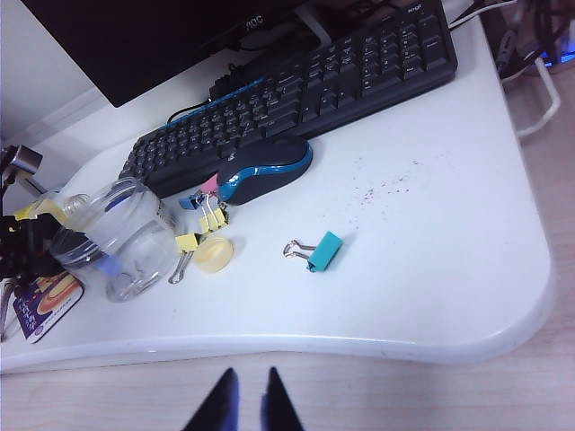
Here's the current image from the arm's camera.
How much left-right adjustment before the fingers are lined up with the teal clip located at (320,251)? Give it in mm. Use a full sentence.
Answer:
Lining my fingers up with the teal clip located at (320,251) takes a sideways move of 24 mm to the right.
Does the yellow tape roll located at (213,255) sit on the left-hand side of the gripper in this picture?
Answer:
yes
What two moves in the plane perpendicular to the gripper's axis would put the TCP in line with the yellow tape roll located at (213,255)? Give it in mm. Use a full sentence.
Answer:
The in-plane displacement from the gripper axis to the yellow tape roll located at (213,255) amounts to 60 mm to the left and 121 mm down.
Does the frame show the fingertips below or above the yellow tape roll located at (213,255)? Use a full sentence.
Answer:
In the frame, the fingertips are below the yellow tape roll located at (213,255).
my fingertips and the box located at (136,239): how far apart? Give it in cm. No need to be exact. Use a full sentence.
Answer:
Distance from the claw tips to the box located at (136,239) is estimated at 29 cm.
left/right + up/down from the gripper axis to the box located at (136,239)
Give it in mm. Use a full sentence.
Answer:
The alignment correction needed for the box located at (136,239) in the gripper's own frame is 132 mm to the left and 123 mm down.
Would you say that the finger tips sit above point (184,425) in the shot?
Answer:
Yes.
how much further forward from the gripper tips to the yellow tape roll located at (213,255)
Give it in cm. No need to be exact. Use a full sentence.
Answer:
The approach depth from the fingertips to the yellow tape roll located at (213,255) is about 20 cm.
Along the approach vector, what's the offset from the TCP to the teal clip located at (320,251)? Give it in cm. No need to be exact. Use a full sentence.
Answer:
The approach-axis offset between the TCP and the teal clip located at (320,251) is 15 cm.
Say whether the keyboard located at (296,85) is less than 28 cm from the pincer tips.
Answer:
no
